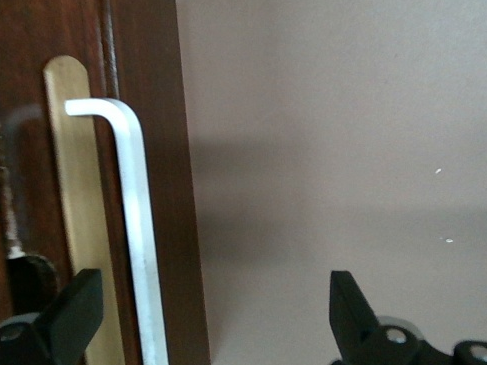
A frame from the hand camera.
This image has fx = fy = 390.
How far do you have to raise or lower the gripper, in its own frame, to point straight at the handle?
Up: 7.4 cm
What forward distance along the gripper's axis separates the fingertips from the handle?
Roughly 1.8 cm
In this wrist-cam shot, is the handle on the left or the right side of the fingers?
Left
